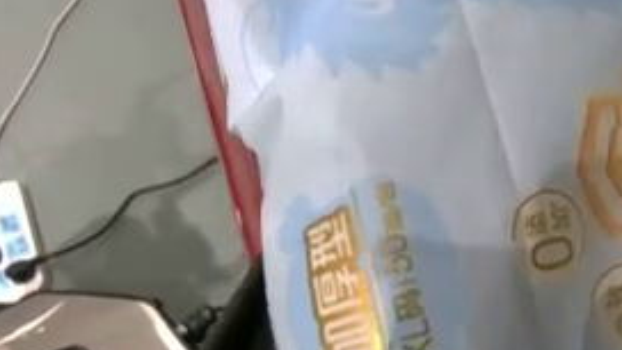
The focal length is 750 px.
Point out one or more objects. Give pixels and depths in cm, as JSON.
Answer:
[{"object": "pale blue wipes pack", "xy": [492, 307], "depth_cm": 8.1}]

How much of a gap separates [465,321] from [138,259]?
1.14 metres

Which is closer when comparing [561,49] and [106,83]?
[561,49]

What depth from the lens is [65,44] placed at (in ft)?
4.29

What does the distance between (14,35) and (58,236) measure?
1.169 feet

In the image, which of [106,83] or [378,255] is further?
[106,83]

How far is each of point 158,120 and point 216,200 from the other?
16.3cm

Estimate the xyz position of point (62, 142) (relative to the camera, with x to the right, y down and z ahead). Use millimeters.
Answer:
(-380, -45, 1251)

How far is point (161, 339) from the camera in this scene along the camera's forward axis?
93.2cm

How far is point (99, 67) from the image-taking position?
128.1 cm

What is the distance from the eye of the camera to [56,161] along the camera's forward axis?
4.078 ft

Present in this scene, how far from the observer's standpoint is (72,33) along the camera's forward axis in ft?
4.31

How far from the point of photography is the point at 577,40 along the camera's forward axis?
9.0 cm

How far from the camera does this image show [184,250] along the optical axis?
1.17 m

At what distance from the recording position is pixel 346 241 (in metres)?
0.09

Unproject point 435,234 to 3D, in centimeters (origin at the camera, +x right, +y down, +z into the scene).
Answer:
(1.4, 0.7, 8.4)
